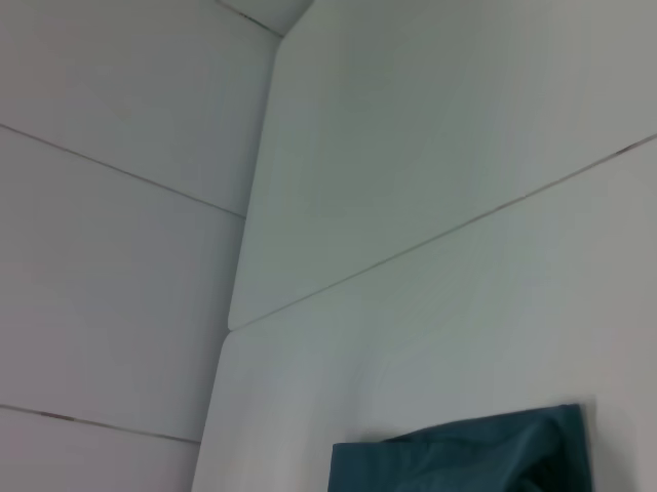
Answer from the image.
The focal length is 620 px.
Query: So how far away from us is the spot at pixel (122, 313) in this picture in mm? Reply in plain English.
Result: Relative to the camera, the spot at pixel (122, 313) sits at a depth of 954 millimeters.
Query: Need depth of the spot at pixel (74, 262) from the camera. (in mm) Reply in plain English.
Result: The distance from the camera to the spot at pixel (74, 262) comes out to 935 millimeters.
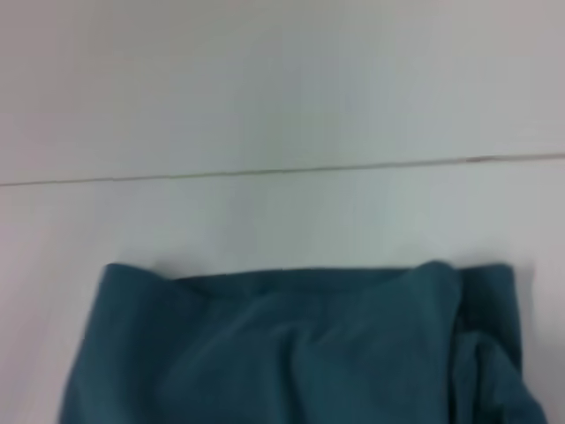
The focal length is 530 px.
Query: So how far away from us is the spot at pixel (440, 180) in this picture in mm? Reply in plain English.
Result: Relative to the camera, the spot at pixel (440, 180) sits at a depth of 335 millimeters.
Query: Need depth of the spot at pixel (70, 163) from the camera. (in mm) Reply in plain English.
Result: The distance from the camera to the spot at pixel (70, 163) comes out to 512 millimeters.
